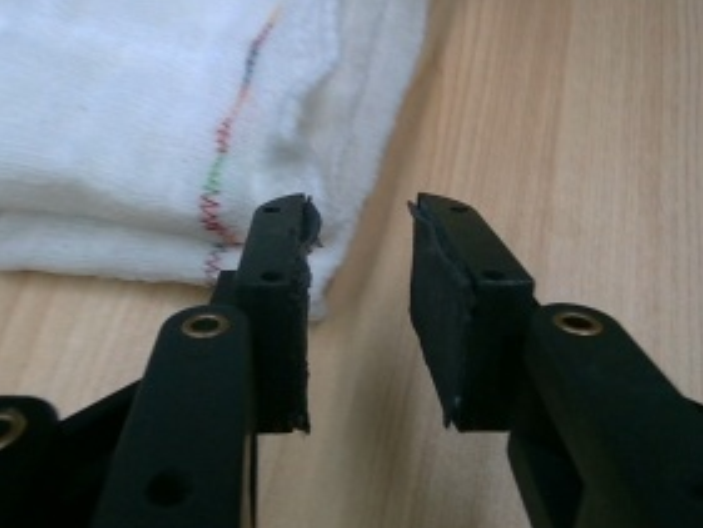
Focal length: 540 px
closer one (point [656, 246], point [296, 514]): point [296, 514]
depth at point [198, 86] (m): 0.137
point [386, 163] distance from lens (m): 0.155
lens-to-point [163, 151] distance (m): 0.129
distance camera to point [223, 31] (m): 0.145
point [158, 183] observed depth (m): 0.127
